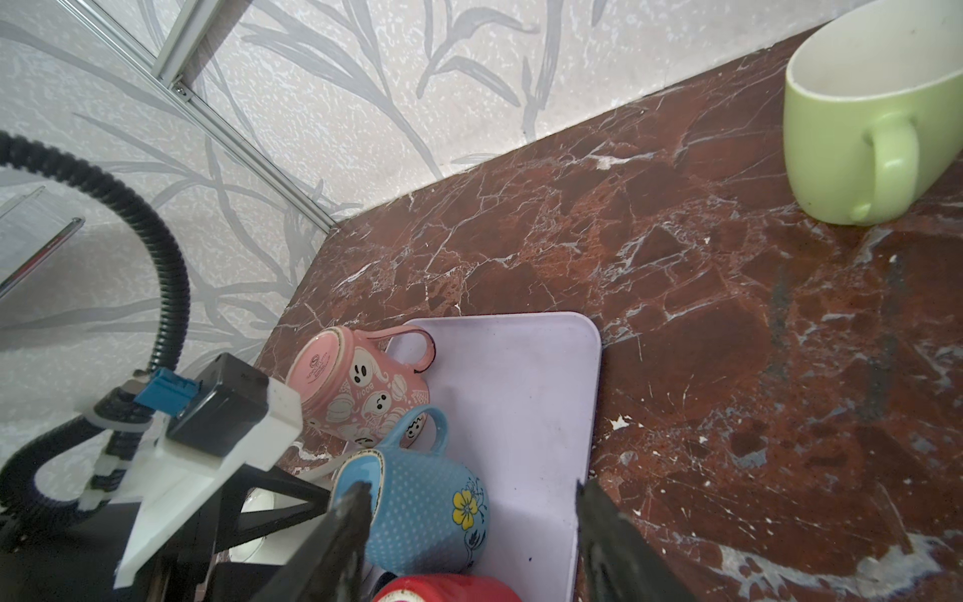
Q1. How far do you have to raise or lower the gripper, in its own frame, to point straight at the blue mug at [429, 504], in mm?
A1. Down by 127 millimetres.

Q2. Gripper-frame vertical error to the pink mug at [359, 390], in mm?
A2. Down by 109 millimetres.

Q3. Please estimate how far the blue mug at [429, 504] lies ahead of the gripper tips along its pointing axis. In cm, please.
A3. 8.5 centimetres.

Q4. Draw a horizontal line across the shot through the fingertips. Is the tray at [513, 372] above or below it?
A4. Above.

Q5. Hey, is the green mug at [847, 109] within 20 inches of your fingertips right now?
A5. Yes.

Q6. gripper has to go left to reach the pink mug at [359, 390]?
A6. Yes.

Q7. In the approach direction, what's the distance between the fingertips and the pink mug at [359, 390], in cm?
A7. 17.2 centimetres.

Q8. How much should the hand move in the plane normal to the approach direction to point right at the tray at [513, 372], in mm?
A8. Right by 46 millimetres and down by 115 millimetres.

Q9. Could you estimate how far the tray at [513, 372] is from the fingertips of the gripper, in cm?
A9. 23.6 centimetres.

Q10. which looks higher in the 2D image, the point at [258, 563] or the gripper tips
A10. The gripper tips.

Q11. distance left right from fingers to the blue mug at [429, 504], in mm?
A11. Left by 24 millimetres.

